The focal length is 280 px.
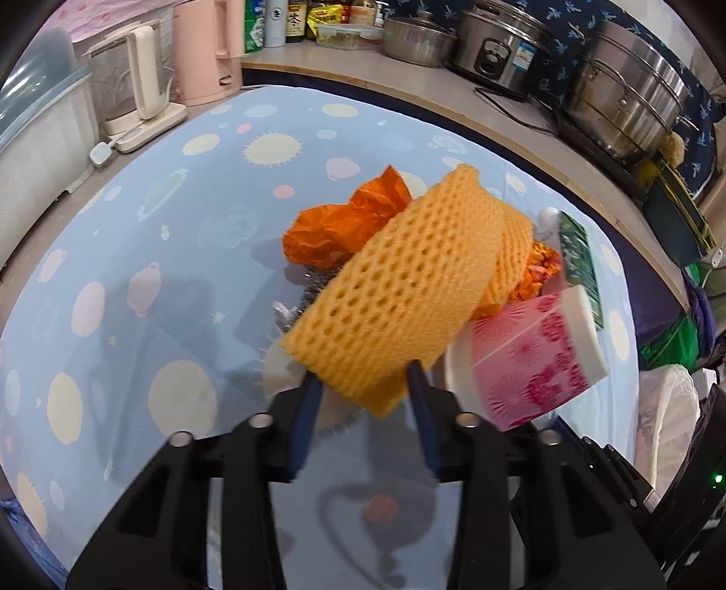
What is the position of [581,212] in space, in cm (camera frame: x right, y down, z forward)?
(34.4, -13.0, 32.8)

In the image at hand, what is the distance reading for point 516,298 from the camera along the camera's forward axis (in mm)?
166

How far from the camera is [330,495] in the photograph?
0.404 ft

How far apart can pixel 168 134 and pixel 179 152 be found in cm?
7.3

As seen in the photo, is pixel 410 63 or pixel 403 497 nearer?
pixel 403 497

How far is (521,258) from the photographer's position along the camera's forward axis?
16.7 cm

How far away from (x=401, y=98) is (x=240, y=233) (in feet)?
1.143

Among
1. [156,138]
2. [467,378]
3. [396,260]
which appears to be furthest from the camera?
[156,138]

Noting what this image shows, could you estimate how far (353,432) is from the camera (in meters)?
0.143

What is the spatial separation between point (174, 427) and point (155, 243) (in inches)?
5.70

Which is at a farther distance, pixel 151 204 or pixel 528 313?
pixel 151 204

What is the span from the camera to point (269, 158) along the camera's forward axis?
0.249m

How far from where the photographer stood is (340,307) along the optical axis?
104 millimetres

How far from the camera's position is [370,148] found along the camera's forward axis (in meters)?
0.284

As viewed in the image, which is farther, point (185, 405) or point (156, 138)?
point (156, 138)

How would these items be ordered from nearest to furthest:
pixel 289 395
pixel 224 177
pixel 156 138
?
pixel 289 395 → pixel 224 177 → pixel 156 138

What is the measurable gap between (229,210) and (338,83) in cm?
35.0

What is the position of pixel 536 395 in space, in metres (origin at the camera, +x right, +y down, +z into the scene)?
(0.089, 0.052, 0.118)

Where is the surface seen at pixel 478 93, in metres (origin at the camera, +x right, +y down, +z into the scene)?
(0.239, -0.417, 0.429)

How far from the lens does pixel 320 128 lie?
0.293 metres

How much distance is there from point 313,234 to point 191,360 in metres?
0.107

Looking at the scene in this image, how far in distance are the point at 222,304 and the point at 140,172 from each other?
22.4 centimetres

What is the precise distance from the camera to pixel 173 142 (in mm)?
254
